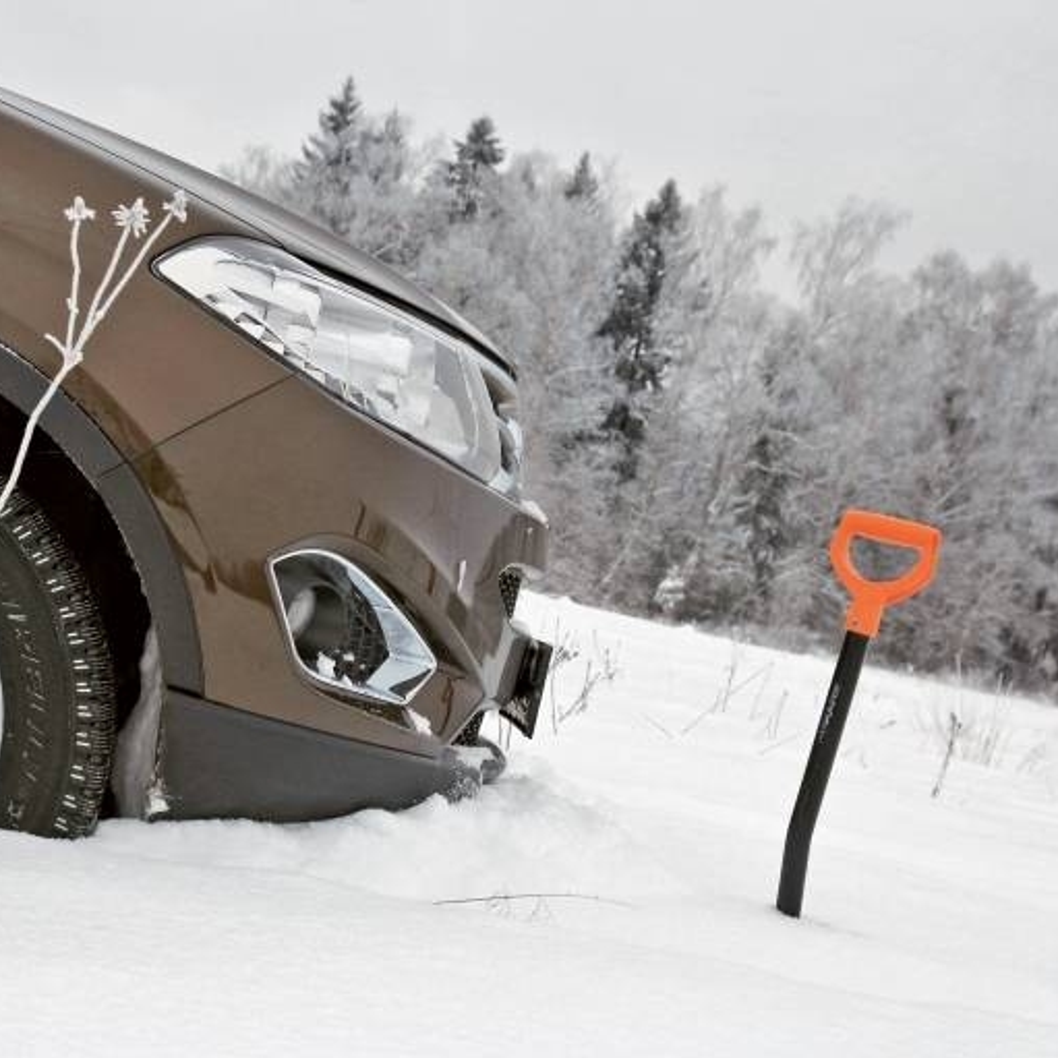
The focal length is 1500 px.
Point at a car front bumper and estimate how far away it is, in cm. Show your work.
Position in the image: (375, 531)
Opposite edges: (313, 386), (346, 812)
Size in pixels = sqrt((346 - 313)^2 + (812 - 386)^2) = 427 px
Physical size: about 43.9 cm
Distance = focal length * physical size / size in pixels = 1500 * 43.9 / 427 = 154.2 cm
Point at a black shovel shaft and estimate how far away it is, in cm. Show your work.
Position in the image: (818, 773)
Opposite edges: (783, 912), (856, 634)
Size in pixels = sqrt((856 - 783)^2 + (912 - 634)^2) = 287 px
Physical size: about 36.3 cm
Distance = focal length * physical size / size in pixels = 1500 * 36.3 / 287 = 189.7 cm
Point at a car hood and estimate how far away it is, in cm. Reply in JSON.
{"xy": [218, 195], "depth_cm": 167.8}
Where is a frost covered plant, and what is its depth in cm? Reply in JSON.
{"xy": [67, 365], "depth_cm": 131.3}
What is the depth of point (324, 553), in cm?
152.7
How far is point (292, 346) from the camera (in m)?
1.505
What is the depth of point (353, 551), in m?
1.532
